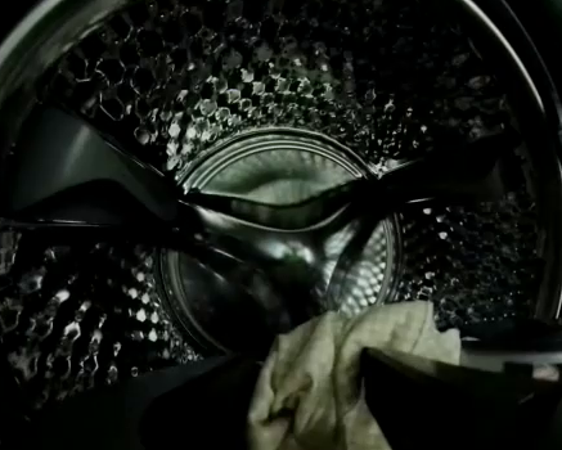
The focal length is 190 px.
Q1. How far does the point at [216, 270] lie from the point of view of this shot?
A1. 35.1 cm

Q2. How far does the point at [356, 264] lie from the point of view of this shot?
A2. 40.4 cm

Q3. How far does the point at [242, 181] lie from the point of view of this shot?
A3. 37.6 cm

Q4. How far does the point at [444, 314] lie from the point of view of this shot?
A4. 27.1 cm

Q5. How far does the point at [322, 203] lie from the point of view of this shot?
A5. 38.8 cm

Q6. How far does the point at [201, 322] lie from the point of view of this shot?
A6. 33.7 cm

